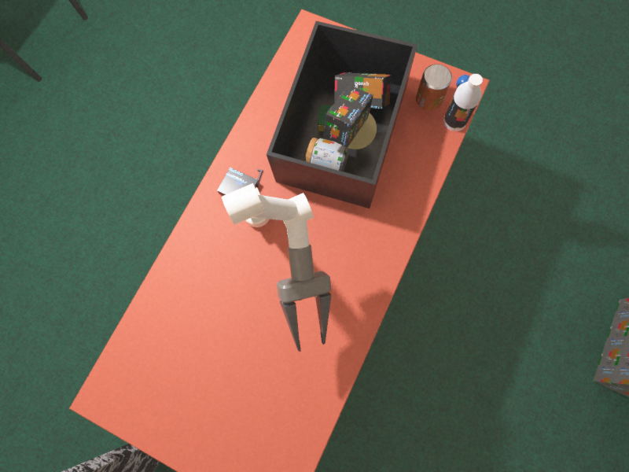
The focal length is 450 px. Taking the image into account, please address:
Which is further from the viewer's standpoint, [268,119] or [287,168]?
[268,119]

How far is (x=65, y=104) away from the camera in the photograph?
81.61 inches

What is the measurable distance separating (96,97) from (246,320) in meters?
1.535

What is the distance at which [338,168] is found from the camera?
1125 millimetres

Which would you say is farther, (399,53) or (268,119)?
(268,119)

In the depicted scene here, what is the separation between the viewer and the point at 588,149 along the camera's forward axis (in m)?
1.895

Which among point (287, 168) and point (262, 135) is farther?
point (262, 135)

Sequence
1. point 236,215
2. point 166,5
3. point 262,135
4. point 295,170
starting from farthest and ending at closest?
point 166,5, point 262,135, point 295,170, point 236,215

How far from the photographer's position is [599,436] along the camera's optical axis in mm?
1612

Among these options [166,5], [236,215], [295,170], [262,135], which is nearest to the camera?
[236,215]

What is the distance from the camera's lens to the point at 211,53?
2.107 m

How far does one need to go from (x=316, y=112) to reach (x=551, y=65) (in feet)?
4.474

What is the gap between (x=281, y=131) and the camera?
1.077 metres

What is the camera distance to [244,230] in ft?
3.841

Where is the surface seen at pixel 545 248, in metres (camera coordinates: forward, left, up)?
(1.796, -0.922, -0.049)

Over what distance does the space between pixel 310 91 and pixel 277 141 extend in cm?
26.2

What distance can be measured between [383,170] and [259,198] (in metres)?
0.542

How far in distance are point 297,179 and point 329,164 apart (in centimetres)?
8.9

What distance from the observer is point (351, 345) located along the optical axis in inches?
42.62

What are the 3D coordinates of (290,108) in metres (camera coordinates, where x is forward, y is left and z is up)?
(1.092, 0.058, 0.310)

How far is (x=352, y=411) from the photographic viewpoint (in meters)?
1.673

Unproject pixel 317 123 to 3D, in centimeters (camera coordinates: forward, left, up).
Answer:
(123.7, -0.8, 30.8)

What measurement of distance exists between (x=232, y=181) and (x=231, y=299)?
30.7cm
